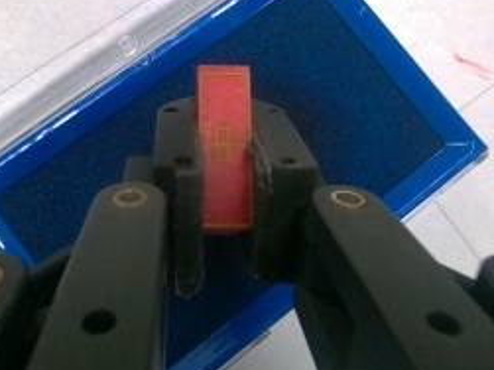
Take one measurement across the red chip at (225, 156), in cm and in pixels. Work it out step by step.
Actual size ≈ 3.9 cm
Opposite edges: (225, 65), (225, 231)
Apparent size = 231 - 65 = 166 px
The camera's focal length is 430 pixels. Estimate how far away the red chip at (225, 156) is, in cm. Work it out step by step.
Depth = focal length × actual size / apparent size = 430 × 3.9 / 166 = 10.1 cm
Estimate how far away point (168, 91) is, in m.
0.125
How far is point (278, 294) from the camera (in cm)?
11.8
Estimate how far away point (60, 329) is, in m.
0.053
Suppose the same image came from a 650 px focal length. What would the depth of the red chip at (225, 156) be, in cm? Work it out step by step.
Depth = focal length × actual size / apparent size = 650 × 3.9 / 166 = 15.3 cm
